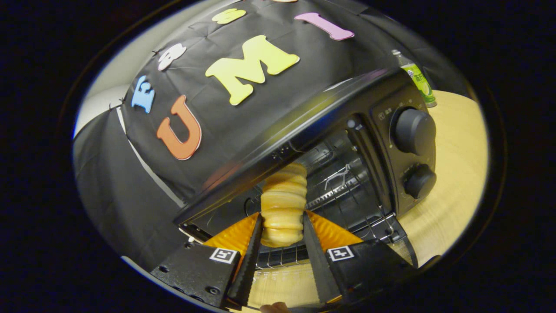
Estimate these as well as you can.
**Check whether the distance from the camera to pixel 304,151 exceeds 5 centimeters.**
yes

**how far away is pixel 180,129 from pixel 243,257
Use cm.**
about 72.5 centimeters

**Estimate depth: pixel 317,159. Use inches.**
about 12.2 inches

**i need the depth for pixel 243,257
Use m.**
about 0.068 meters

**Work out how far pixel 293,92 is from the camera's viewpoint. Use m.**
about 0.446 meters

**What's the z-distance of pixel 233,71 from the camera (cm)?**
about 44.9 centimeters

